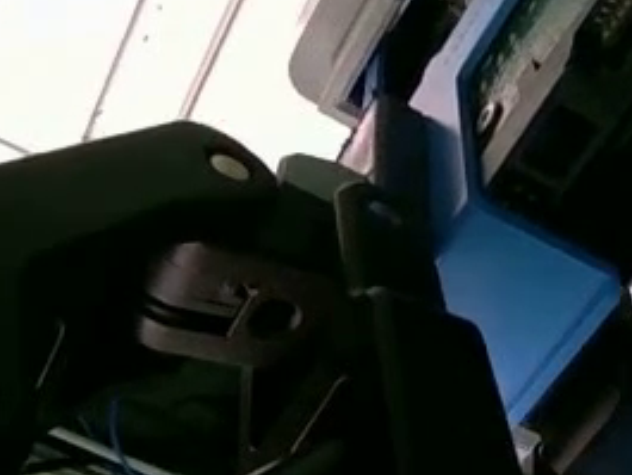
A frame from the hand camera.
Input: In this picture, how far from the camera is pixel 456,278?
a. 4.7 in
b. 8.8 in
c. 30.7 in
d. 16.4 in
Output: a
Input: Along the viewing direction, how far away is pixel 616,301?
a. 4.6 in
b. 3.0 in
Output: a
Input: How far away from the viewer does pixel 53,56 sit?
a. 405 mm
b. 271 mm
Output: b
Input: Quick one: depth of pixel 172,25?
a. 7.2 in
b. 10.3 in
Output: b
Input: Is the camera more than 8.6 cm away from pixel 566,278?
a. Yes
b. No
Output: a
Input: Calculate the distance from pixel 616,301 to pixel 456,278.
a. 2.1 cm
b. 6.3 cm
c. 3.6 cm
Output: a
